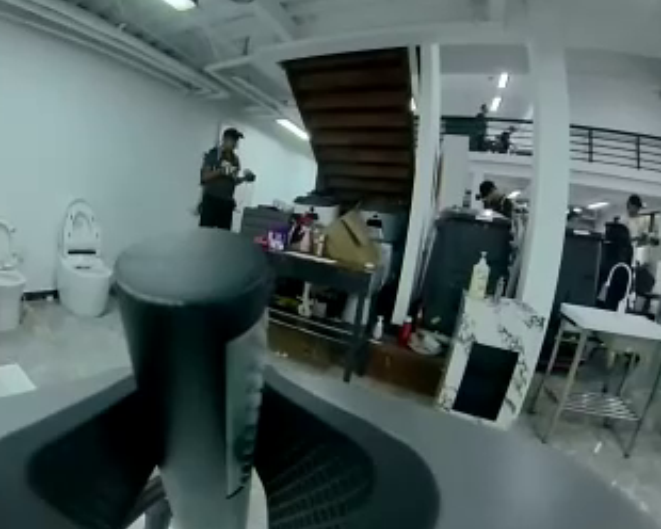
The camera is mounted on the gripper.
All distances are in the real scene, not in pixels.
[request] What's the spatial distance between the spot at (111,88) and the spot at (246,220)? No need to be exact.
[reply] 7 feet
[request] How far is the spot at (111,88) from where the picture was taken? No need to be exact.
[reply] 8 feet
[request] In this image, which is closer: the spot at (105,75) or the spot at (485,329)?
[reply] the spot at (485,329)
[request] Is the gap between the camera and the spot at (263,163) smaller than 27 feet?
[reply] yes
